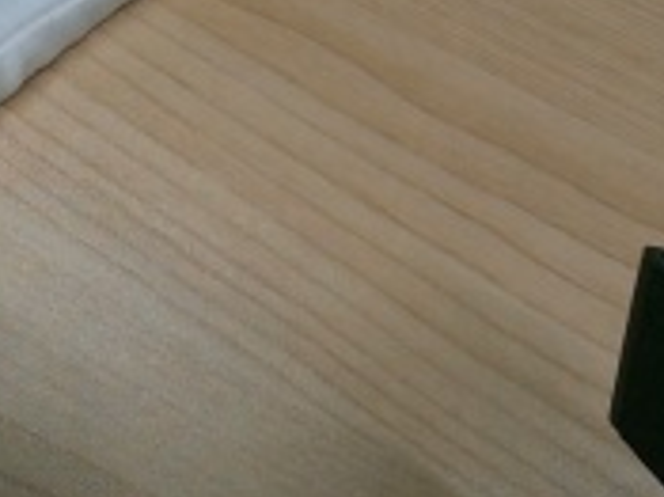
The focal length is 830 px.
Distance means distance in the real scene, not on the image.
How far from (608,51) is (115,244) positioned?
0.391 feet

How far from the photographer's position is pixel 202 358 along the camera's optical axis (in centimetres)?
12.0

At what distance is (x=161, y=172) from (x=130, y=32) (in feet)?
0.12

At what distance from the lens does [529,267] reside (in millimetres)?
146

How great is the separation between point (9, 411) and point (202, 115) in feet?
0.21

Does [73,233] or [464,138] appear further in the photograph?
[464,138]

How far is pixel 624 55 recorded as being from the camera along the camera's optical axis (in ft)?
0.62

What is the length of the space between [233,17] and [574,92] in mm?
71

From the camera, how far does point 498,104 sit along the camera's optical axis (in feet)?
0.55

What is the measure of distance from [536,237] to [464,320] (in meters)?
0.02

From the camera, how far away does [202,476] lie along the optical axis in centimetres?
11.0

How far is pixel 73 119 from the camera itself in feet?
0.46

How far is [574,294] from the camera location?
14.5 centimetres

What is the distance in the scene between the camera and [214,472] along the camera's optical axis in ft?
0.36

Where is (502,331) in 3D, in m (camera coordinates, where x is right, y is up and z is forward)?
(0.027, -0.013, 0.136)

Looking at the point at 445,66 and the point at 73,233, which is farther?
the point at 445,66

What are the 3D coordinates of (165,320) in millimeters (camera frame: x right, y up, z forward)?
(-25, -11, 122)

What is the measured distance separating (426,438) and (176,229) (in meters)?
0.05

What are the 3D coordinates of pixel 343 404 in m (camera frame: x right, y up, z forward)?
(0.001, -0.023, 0.122)

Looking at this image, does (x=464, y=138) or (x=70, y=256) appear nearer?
(x=70, y=256)

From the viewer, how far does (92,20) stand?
0.499ft
